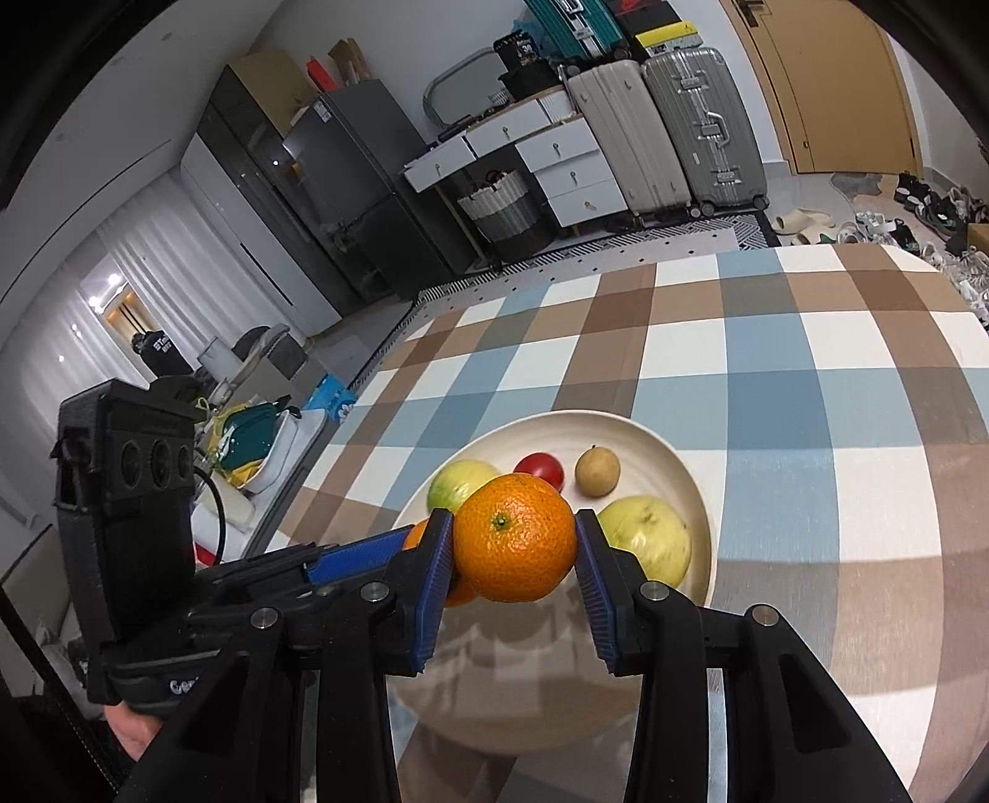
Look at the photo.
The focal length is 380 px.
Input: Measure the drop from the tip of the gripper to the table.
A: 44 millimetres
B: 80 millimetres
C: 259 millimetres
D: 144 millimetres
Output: B: 80 millimetres
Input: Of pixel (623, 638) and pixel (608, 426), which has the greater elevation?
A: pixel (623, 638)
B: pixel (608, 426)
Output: A: pixel (623, 638)
